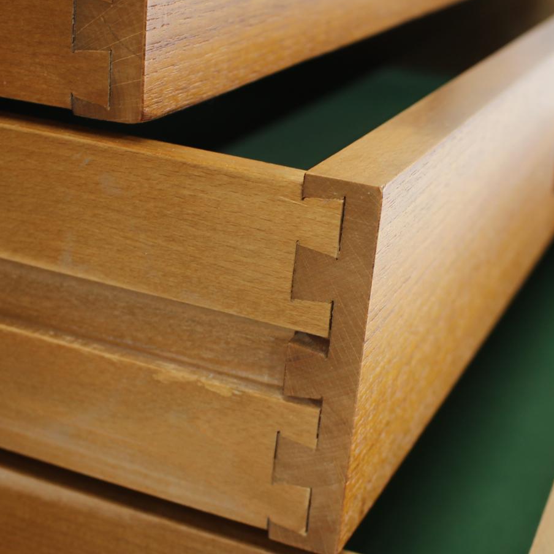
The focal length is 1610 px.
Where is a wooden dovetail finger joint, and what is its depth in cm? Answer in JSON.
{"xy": [328, 361], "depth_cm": 49.9}
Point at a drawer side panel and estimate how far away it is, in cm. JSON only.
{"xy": [68, 201], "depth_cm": 51.2}
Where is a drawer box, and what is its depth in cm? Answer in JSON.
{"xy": [217, 254], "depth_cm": 49.9}
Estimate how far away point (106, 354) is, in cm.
52.8
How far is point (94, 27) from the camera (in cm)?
48.4
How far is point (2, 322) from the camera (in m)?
0.55
